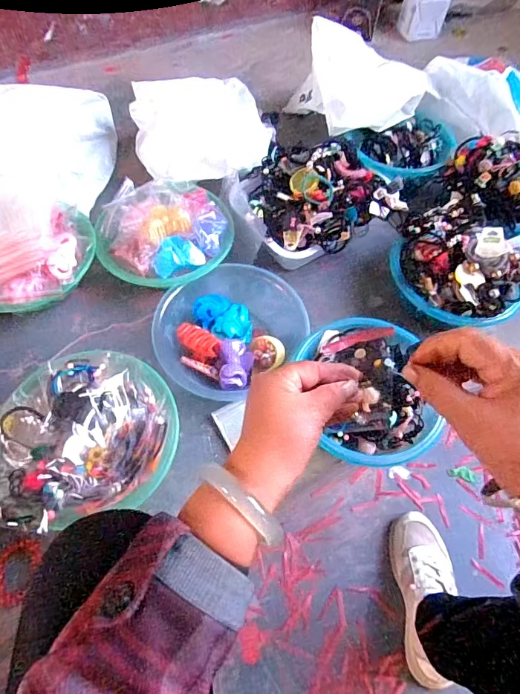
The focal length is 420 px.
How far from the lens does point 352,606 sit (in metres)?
0.702

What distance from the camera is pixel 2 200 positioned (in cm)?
71.6

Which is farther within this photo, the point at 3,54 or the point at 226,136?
the point at 3,54

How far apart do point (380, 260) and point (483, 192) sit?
0.219 metres

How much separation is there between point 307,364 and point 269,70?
123.6cm

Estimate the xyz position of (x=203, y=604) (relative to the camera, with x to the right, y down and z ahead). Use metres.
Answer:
(-0.034, 0.156, 0.254)

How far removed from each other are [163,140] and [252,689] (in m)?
0.988

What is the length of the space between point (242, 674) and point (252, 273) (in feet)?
2.084

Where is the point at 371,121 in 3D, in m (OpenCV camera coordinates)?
(0.236, -0.476, 0.888)

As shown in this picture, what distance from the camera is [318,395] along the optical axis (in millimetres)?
317

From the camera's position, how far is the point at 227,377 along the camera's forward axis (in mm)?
646

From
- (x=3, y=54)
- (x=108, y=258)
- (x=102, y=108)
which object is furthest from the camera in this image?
(x=3, y=54)

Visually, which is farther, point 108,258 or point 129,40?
point 129,40

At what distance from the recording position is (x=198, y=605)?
0.252 meters

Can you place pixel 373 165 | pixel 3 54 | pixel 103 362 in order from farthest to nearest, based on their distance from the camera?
pixel 3 54, pixel 373 165, pixel 103 362

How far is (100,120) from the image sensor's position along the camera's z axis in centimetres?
91.7

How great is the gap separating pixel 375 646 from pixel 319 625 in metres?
0.094

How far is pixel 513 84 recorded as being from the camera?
0.907 m

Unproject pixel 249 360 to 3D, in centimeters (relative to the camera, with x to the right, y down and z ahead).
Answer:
(-1.6, 2.1, 67.2)

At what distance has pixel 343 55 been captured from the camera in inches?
34.44

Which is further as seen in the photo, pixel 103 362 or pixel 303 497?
pixel 303 497

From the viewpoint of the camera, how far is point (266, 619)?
0.688 m

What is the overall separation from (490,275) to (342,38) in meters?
0.596
